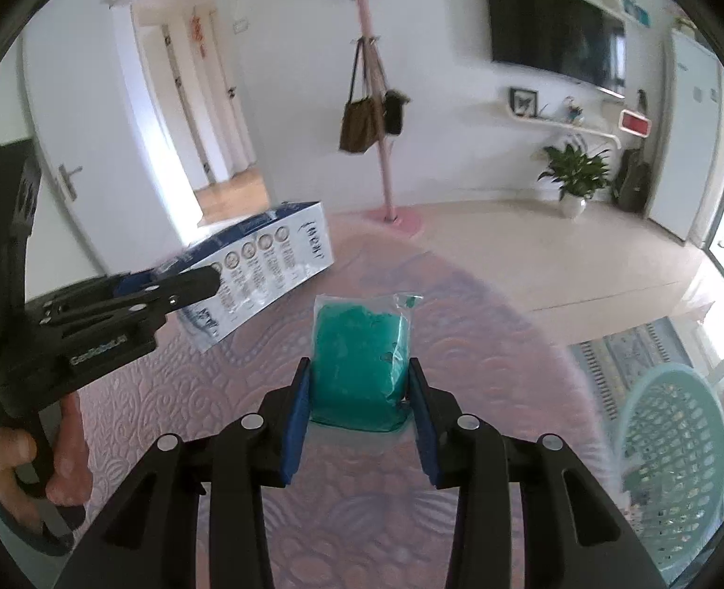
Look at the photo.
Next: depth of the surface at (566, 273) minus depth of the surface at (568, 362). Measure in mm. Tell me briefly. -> 998 mm behind.
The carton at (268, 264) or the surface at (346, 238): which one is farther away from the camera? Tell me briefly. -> I think the surface at (346, 238).
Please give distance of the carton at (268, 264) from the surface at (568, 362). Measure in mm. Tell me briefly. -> They're about 221 mm apart.
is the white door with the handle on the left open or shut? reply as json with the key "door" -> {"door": "open"}
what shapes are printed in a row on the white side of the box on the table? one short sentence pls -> there's a row of small circles printed on it.
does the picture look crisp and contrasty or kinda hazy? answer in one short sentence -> it looks kinda hazy and washed out, especially towards the back of the room.
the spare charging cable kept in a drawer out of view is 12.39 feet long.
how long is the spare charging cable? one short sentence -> the spare charging cable is 12.39 feet long.
